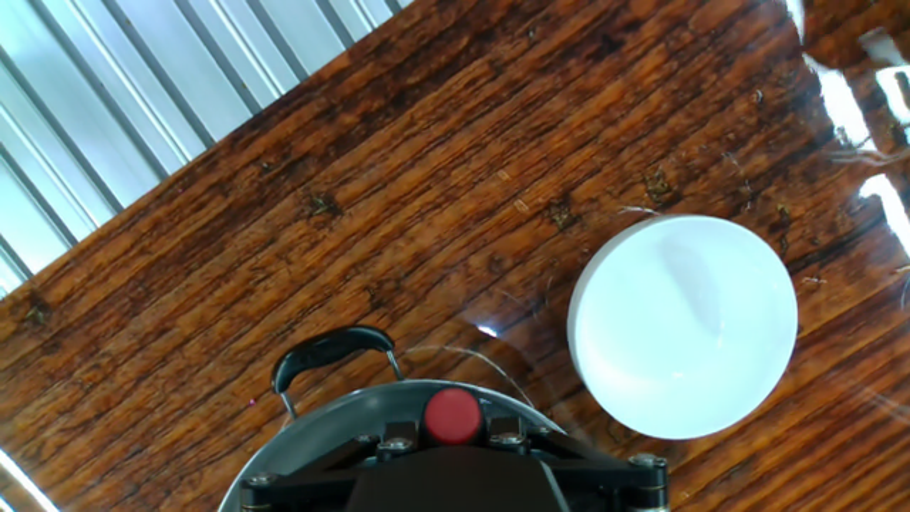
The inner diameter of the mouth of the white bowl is 0.14 metres.
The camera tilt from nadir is 11°.
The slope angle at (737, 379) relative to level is 62°.
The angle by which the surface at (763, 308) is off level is 58°.
